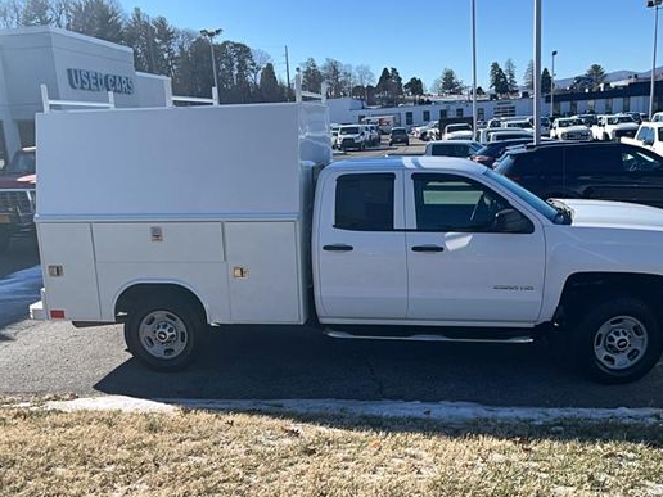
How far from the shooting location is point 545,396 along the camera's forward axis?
17.8 ft

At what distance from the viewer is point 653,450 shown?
13.3 ft

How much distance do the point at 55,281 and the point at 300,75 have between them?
9.80ft

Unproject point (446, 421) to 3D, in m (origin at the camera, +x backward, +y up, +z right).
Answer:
(-4.85, -1.26, 0.84)

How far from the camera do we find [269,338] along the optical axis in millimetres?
7364

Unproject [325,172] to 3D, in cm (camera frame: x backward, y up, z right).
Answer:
(-601, 67, -5)

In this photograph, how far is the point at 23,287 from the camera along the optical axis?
420 inches

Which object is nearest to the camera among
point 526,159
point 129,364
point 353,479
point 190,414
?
point 353,479

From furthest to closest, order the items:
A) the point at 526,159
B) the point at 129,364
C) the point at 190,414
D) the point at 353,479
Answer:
the point at 526,159, the point at 129,364, the point at 190,414, the point at 353,479

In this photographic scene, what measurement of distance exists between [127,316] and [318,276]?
1.87m

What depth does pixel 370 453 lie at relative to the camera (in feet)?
13.6

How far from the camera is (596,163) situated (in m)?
12.5

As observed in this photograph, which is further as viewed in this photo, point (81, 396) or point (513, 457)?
point (81, 396)

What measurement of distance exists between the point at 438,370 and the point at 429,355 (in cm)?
41

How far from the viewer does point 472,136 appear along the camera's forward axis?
3867 cm

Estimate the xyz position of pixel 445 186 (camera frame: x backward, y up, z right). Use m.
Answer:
(-5.85, 0.54, 0.99)

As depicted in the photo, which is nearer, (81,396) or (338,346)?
(81,396)

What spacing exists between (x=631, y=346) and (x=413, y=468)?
2611 mm

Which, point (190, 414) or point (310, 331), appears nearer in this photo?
point (190, 414)

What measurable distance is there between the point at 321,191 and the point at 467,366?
2098 millimetres

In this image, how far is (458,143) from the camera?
2364cm

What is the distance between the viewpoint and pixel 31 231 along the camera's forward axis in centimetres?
1418

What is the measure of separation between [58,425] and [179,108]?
2.78 metres
